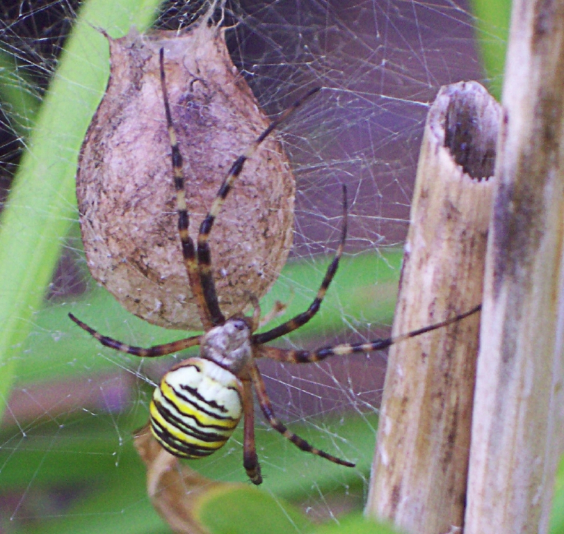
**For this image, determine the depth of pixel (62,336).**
0.104 m

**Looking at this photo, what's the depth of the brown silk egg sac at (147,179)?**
0.082 m

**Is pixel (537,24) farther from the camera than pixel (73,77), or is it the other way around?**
pixel (73,77)

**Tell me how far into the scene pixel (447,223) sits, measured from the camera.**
0.063 m

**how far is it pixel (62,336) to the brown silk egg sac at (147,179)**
0.030 m

